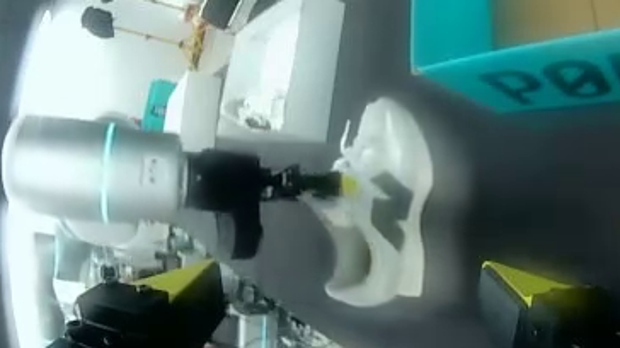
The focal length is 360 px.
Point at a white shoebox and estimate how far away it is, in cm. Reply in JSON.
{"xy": [276, 72], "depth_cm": 85.0}
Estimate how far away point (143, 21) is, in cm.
403.7
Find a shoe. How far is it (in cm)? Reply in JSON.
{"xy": [375, 219], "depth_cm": 44.0}
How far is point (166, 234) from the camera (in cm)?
392.3
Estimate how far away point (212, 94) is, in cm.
127.3
